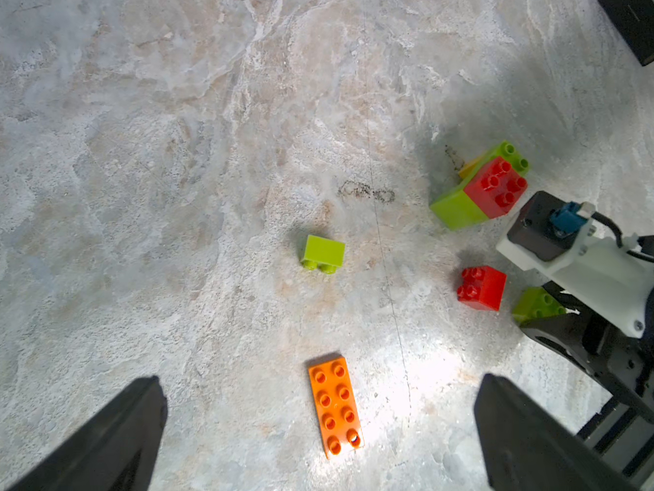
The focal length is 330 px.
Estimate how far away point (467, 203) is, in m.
0.278
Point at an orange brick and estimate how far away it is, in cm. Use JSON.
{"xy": [341, 435], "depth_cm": 26.1}
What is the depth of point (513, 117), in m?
0.360
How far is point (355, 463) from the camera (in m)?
0.268
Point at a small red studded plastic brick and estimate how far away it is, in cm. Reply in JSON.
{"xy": [482, 288], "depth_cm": 28.2}
